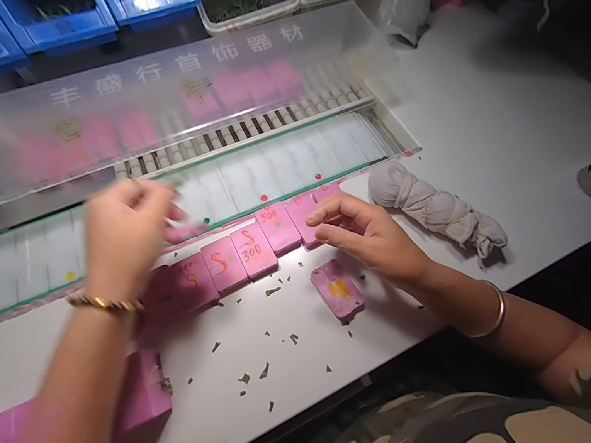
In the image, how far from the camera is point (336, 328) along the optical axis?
0.343 metres

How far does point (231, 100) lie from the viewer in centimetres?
45.7

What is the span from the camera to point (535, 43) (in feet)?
2.000

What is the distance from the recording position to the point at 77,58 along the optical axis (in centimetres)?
54.6

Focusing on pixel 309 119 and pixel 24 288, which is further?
pixel 309 119

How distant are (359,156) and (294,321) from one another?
28.5 cm

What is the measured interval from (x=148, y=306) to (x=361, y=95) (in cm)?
51.9

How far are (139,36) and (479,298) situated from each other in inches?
31.29

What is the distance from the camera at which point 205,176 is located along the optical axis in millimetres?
426

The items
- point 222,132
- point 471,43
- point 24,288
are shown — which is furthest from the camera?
point 471,43

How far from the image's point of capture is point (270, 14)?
424mm

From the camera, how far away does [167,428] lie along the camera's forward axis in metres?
0.296

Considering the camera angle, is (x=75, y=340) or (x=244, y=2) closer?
(x=75, y=340)

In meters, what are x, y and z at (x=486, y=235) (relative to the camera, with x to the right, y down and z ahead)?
(0.255, 0.019, 0.352)

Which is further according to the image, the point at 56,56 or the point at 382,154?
the point at 56,56

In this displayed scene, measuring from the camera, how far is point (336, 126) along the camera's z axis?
0.473 m

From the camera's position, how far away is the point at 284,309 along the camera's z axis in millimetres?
351

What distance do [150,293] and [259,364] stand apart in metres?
0.165

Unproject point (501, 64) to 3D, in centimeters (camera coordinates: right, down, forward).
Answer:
(55.9, -42.6, 71.4)

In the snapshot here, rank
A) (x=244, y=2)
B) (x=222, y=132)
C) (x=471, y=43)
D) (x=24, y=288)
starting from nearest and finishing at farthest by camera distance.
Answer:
1. (x=24, y=288)
2. (x=222, y=132)
3. (x=244, y=2)
4. (x=471, y=43)

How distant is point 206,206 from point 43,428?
284 mm

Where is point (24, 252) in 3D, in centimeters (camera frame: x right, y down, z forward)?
(-38.0, 4.3, 37.0)

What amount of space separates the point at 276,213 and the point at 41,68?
0.577 m
